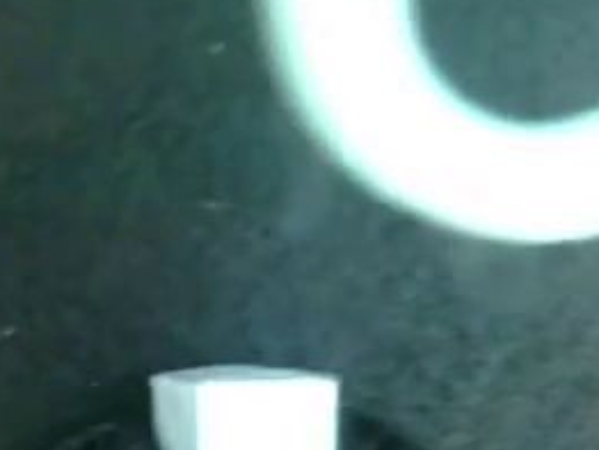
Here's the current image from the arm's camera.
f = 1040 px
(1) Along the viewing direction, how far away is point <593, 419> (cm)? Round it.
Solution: 15 cm.
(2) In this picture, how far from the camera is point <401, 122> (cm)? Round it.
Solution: 14 cm.
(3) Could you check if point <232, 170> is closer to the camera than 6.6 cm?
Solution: No.
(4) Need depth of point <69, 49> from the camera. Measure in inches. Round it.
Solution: 5 in.
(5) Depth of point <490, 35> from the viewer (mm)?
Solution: 145 mm.
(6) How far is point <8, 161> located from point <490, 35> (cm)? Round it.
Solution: 7 cm.
